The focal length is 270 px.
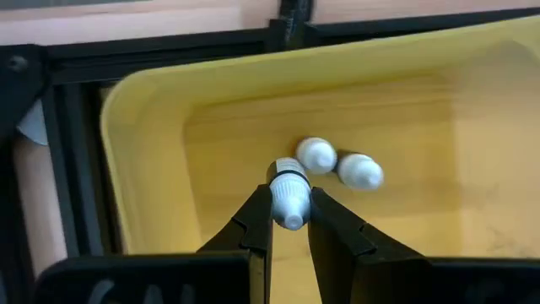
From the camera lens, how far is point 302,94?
0.163m

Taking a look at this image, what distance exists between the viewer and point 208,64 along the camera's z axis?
0.094 meters

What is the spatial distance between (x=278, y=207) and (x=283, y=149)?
71mm

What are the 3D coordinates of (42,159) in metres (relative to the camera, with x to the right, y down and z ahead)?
(-0.135, 0.003, 0.159)

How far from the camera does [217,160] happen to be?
165mm

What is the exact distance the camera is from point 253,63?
97 mm

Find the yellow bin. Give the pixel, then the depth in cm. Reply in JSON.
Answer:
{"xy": [152, 144], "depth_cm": 16.2}

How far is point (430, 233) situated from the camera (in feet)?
0.573

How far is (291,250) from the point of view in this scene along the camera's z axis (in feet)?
0.564

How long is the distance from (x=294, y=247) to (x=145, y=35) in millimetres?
155

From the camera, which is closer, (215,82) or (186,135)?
(215,82)

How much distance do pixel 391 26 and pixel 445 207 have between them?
0.382 ft

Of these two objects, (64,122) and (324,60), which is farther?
(64,122)

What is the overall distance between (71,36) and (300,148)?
0.477 feet

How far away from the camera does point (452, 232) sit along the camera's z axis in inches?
6.90

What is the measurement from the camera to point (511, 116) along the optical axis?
0.170 m

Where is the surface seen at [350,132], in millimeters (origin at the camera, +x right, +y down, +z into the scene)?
(48, -14, 166)

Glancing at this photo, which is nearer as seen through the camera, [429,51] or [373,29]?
[429,51]
